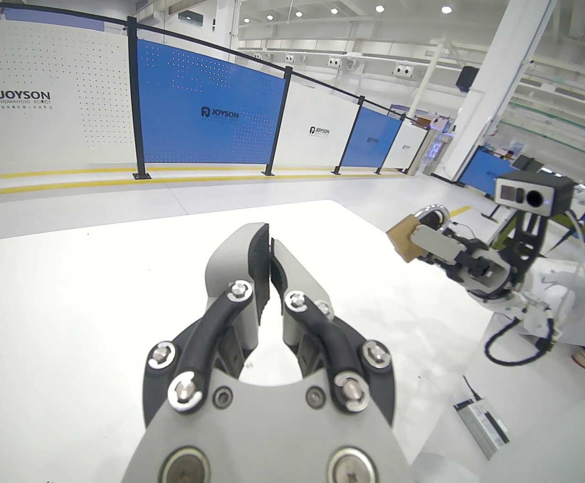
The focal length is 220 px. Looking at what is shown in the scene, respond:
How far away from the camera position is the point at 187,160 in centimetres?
215.4

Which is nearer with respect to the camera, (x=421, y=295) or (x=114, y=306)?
(x=114, y=306)

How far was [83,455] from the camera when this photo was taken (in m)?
0.176

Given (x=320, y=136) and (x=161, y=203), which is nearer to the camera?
(x=161, y=203)

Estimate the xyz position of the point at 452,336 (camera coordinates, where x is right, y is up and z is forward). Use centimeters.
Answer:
(34.4, -18.1, 40.8)

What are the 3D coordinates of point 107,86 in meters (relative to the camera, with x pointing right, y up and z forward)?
(-1.240, 1.153, 1.489)

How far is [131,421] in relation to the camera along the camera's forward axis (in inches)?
8.25

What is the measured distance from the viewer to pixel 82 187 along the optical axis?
5.200ft

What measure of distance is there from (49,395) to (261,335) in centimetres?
24.9

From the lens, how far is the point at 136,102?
1.650 meters

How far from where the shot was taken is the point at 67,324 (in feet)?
0.886

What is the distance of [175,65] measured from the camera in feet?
5.444

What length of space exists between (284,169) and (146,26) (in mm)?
2030

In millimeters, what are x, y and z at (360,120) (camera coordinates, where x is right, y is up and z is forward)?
(1309, 1910, 3321)

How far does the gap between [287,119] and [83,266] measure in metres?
2.726

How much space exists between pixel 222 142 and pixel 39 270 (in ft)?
7.346

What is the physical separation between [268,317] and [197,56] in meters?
2.236

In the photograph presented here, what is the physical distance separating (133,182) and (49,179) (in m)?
0.592

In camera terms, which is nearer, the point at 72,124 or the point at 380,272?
the point at 380,272

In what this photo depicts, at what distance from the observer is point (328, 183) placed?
301.8 cm

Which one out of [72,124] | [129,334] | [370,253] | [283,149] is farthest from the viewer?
[283,149]

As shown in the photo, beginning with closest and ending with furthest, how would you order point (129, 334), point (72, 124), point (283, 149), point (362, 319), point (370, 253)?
point (129, 334), point (362, 319), point (370, 253), point (72, 124), point (283, 149)

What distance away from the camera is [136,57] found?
1.486m
